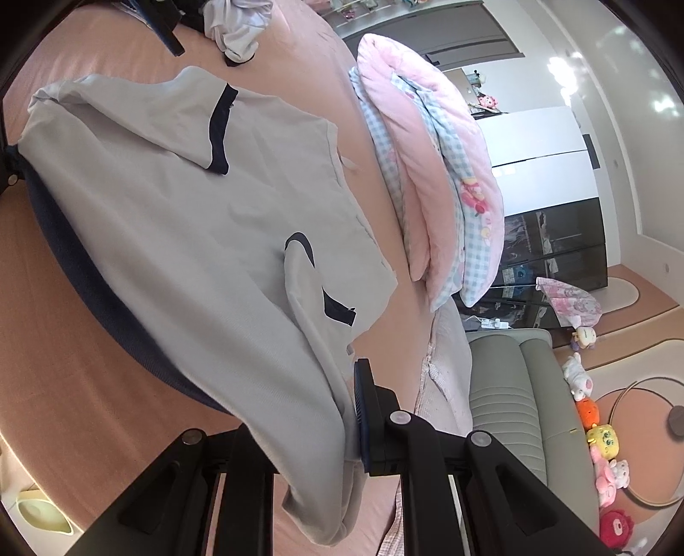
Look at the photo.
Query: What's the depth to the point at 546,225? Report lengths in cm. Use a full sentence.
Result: The point at 546,225 lies at roughly 161.7 cm from the camera.
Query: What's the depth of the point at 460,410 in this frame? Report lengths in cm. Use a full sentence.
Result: The estimated depth of the point at 460,410 from the camera is 77.5 cm.
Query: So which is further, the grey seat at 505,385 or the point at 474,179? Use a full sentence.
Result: Comparing how far the grey seat at 505,385 and the point at 474,179 are from the camera, the farther is the grey seat at 505,385.
